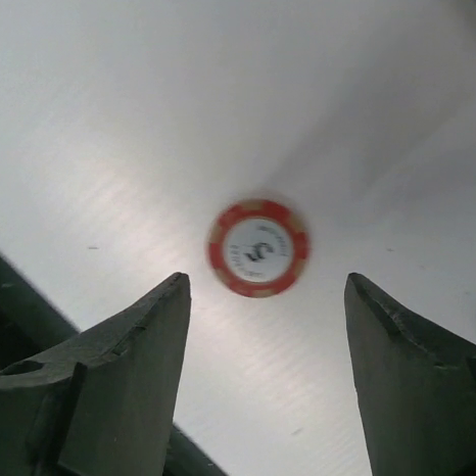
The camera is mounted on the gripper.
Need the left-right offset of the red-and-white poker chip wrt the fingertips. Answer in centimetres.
From here, 0.4 cm to the left.
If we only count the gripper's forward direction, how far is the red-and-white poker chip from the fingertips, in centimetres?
About 2.6 cm, forward only.
